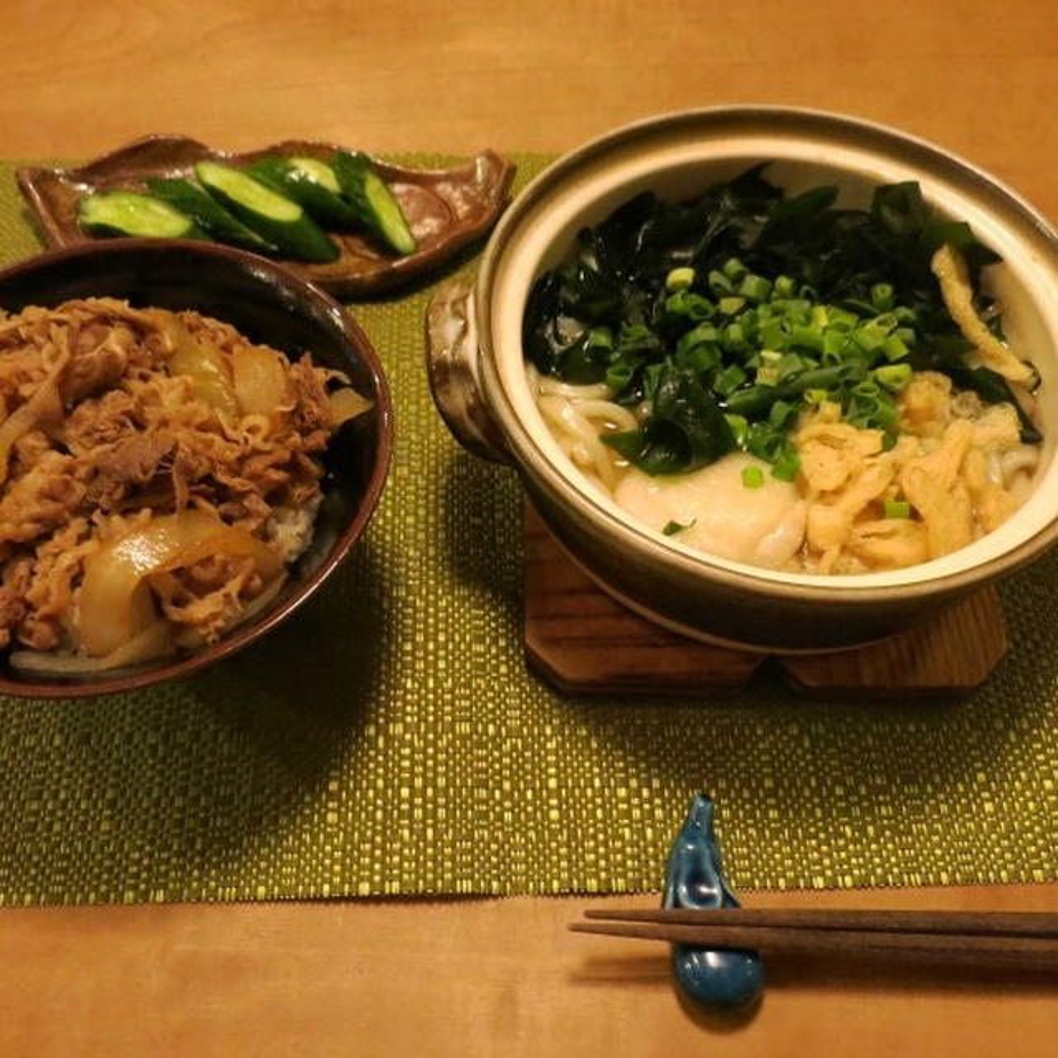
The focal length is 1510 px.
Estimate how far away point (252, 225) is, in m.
0.553
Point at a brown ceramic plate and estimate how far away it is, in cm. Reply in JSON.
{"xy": [356, 265], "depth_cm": 55.2}
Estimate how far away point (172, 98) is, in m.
0.626
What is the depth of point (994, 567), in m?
0.395
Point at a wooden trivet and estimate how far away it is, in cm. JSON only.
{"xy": [686, 667], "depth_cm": 44.8}
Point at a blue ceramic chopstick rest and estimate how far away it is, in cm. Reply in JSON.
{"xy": [705, 895], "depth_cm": 41.4}
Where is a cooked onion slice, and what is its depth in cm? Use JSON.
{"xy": [146, 557], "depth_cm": 40.2}
